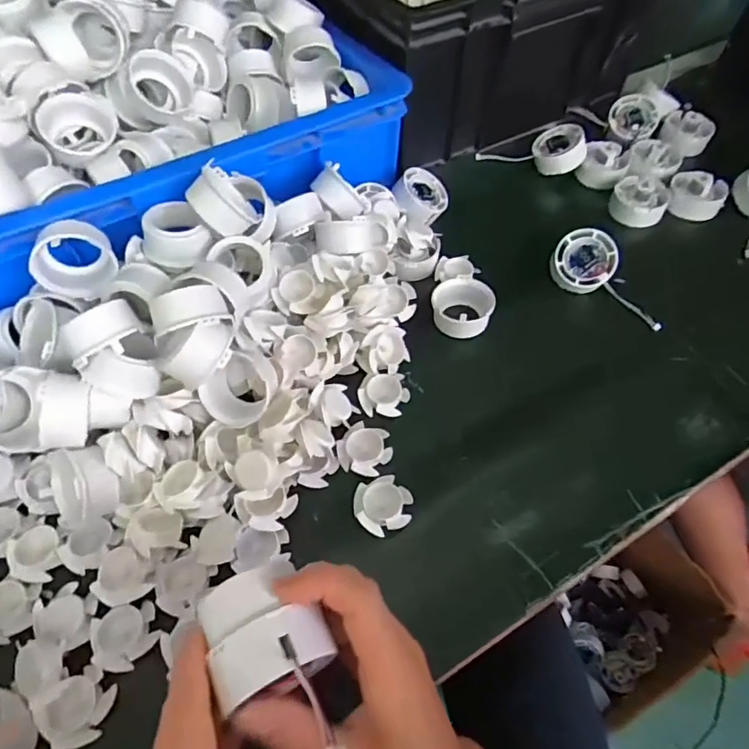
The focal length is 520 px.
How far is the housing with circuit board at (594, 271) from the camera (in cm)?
46.7
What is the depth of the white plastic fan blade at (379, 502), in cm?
36.4
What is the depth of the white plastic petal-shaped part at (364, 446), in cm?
39.0
